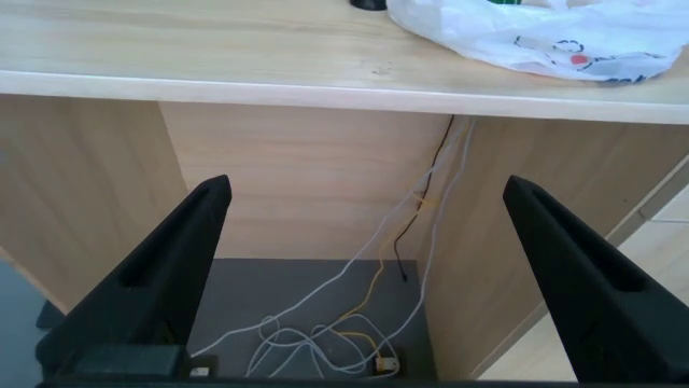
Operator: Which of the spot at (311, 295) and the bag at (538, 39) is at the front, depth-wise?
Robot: The bag at (538, 39).
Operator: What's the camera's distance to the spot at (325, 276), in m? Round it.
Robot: Approx. 1.19 m.
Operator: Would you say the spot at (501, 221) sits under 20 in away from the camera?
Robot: No.
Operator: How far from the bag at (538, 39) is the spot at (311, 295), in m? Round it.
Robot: Approx. 1.00 m.
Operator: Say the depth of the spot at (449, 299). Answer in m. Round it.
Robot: Approx. 0.95 m.
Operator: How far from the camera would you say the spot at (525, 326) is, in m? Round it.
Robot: Approx. 0.63 m.
